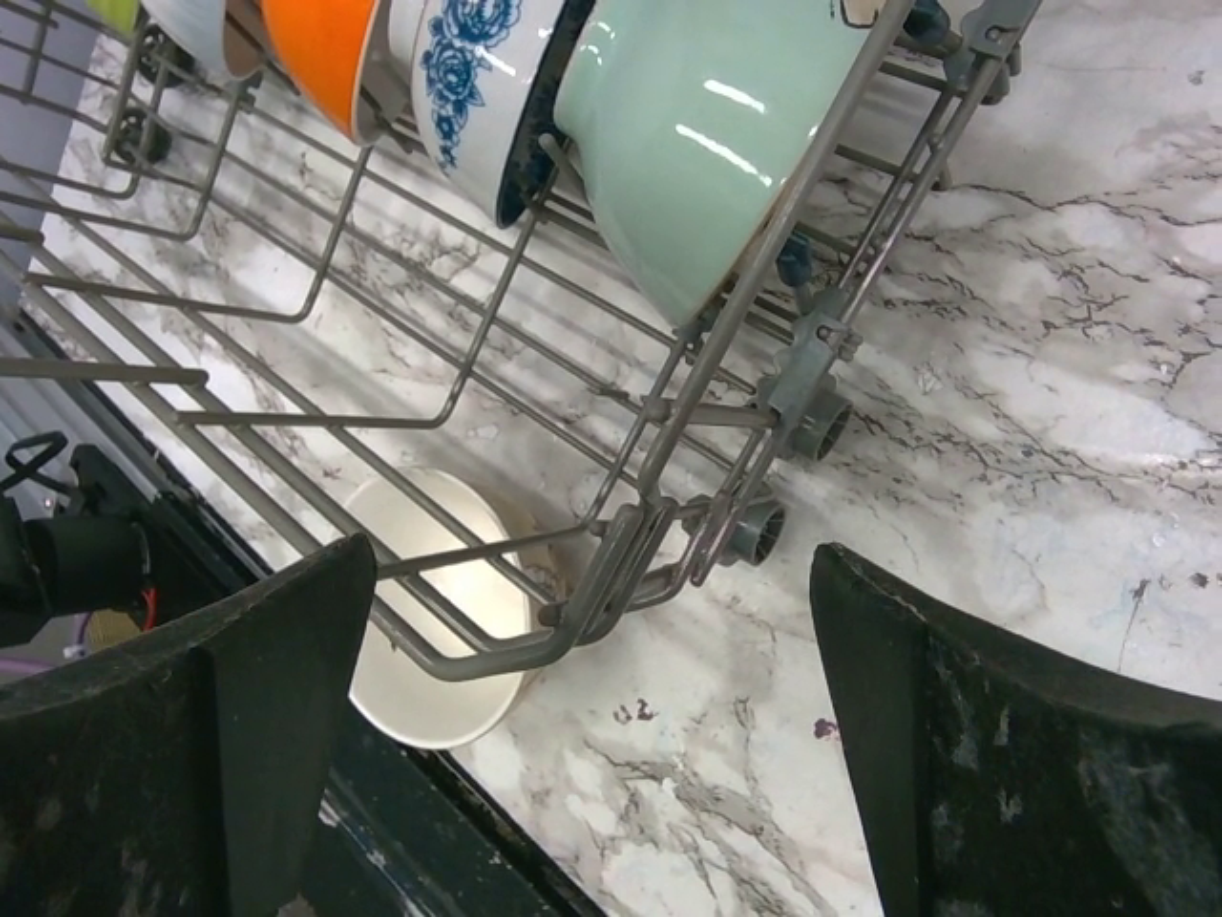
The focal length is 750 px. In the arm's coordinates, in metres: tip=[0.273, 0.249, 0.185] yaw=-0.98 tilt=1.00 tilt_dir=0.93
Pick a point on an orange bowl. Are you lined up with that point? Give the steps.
Orange bowl: pixel (333, 46)
Where the gripper would land if lowered straight down: (623, 556)
Offset right in the picture ~ -0.130 m
Offset up in the picture ~ 0.173 m
Picture right, in the arm's axes = (cos(yaw), sin(yaw)) = (cos(-0.98), sin(-0.98)) = (0.557, -0.830)
Picture up, in the arm's axes = (-sin(yaw), cos(yaw)) = (0.830, 0.557)
Move = offset right * picture right + offset up * picture up = -0.130 * (0.557, -0.830) + 0.173 * (0.830, 0.557) = (0.071, 0.204) m
Goal = tip + move = (0.273, 0.249) + (0.071, 0.204) = (0.344, 0.453) m
Distance to move = sqrt(0.071**2 + 0.204**2) = 0.216 m
Lined up (within 0.02 m)? 0.216 >= 0.02, so no
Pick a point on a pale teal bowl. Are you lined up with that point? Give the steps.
Pale teal bowl: pixel (694, 104)
Where the gripper would land if lowered straight down: (623, 556)
Offset right in the picture ~ 0.011 m
Offset up in the picture ~ 0.108 m
Picture right, in the arm's axes = (cos(yaw), sin(yaw)) = (cos(-0.98), sin(-0.98)) = (0.557, -0.830)
Picture up, in the arm's axes = (-sin(yaw), cos(yaw)) = (0.830, 0.557)
Move = offset right * picture right + offset up * picture up = 0.011 * (0.557, -0.830) + 0.108 * (0.830, 0.557) = (0.096, 0.051) m
Goal = tip + move = (0.273, 0.249) + (0.096, 0.051) = (0.369, 0.300) m
Distance to move = sqrt(0.096**2 + 0.051**2) = 0.109 m
Lined up (within 0.02 m)? 0.109 >= 0.02, so no
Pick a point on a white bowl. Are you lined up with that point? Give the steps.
White bowl: pixel (489, 58)
Where the gripper would land if lowered straight down: (623, 556)
Offset right in the picture ~ -0.051 m
Offset up in the picture ~ 0.138 m
Picture right, in the arm's axes = (cos(yaw), sin(yaw)) = (cos(-0.98), sin(-0.98)) = (0.557, -0.830)
Picture up, in the arm's axes = (-sin(yaw), cos(yaw)) = (0.830, 0.557)
Move = offset right * picture right + offset up * picture up = -0.051 * (0.557, -0.830) + 0.138 * (0.830, 0.557) = (0.086, 0.119) m
Goal = tip + move = (0.273, 0.249) + (0.086, 0.119) = (0.359, 0.368) m
Distance to move = sqrt(0.086**2 + 0.119**2) = 0.147 m
Lined up (within 0.02 m)? 0.147 >= 0.02, so no
